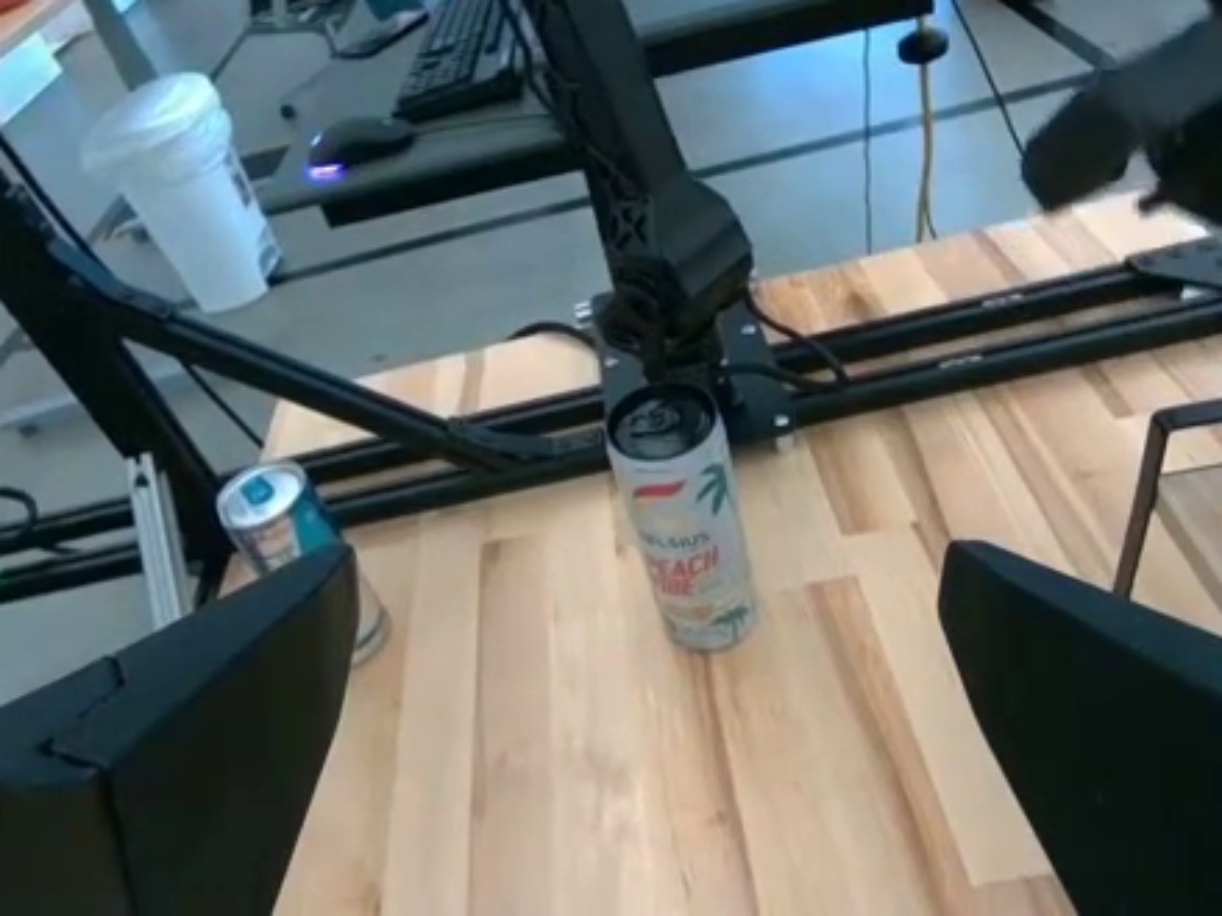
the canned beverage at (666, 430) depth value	42.5 cm
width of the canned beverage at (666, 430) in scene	5.4 cm
